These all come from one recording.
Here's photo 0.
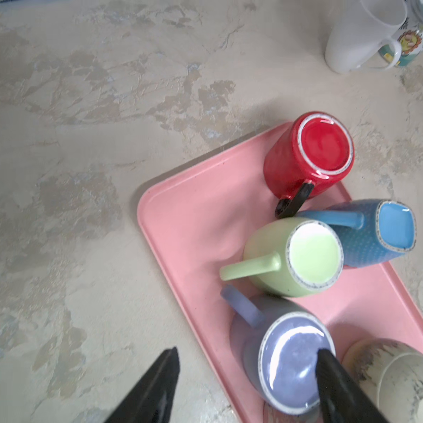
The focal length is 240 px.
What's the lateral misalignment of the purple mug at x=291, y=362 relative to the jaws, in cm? I need to move sideways to line up with the purple mug at x=291, y=362, and the move is 4.0 cm to the right.
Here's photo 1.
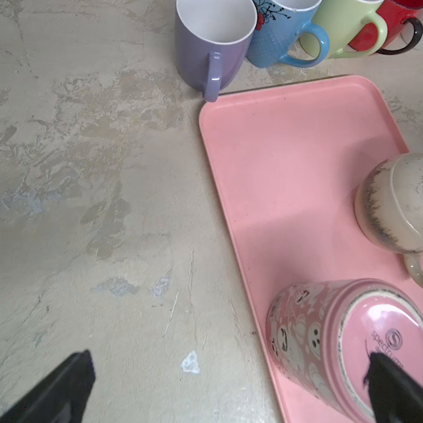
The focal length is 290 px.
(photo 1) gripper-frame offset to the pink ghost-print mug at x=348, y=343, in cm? Along the gripper's own axes, the pink ghost-print mug at x=348, y=343 is offset from the fingertips by 7.8 cm to the right, 8.7 cm down and 6.0 cm forward.
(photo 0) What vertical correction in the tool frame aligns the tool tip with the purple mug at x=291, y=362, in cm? In tool coordinates, the vertical delta from the gripper's pointing axis to the purple mug at x=291, y=362 is 11.7 cm down.
